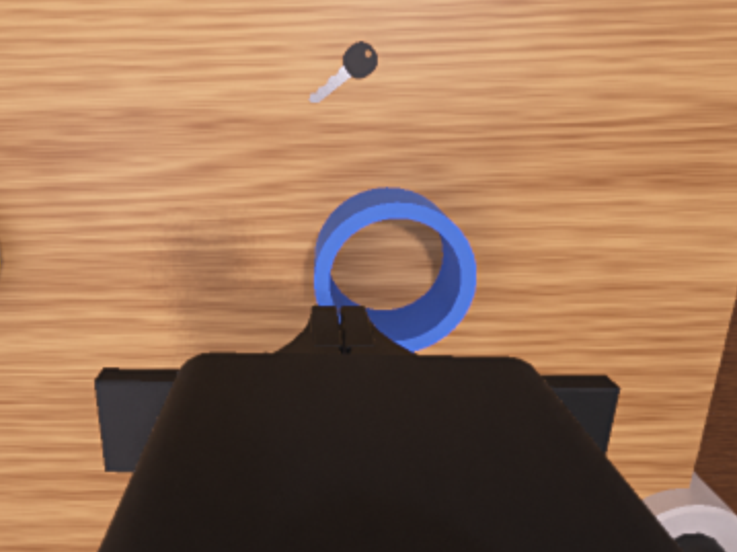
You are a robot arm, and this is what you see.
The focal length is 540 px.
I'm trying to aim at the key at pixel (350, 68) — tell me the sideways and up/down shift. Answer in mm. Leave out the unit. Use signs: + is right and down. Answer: (+16, -75)
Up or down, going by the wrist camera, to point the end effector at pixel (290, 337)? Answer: down
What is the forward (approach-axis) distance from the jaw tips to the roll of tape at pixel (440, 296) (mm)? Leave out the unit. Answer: 175
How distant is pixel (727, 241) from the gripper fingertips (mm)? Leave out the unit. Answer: 326
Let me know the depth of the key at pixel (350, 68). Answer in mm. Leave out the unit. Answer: 321
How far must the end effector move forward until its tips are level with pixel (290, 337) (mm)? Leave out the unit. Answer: 200
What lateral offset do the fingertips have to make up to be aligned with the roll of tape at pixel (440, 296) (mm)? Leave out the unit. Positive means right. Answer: +76
